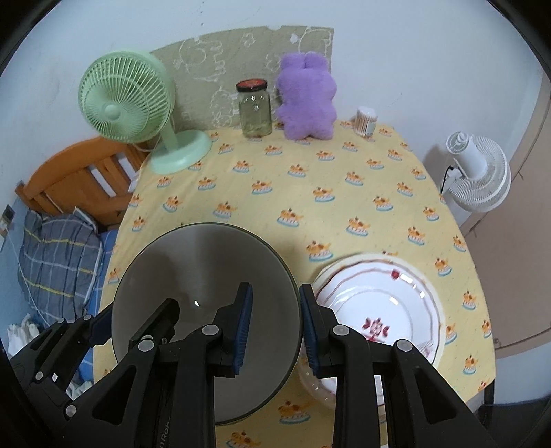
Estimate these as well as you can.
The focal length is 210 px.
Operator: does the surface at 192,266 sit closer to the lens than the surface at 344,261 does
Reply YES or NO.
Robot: YES
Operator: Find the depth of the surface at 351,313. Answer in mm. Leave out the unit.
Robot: 237
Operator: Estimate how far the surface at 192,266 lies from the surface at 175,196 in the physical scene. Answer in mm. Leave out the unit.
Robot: 305
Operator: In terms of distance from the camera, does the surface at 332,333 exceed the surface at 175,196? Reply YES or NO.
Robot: NO
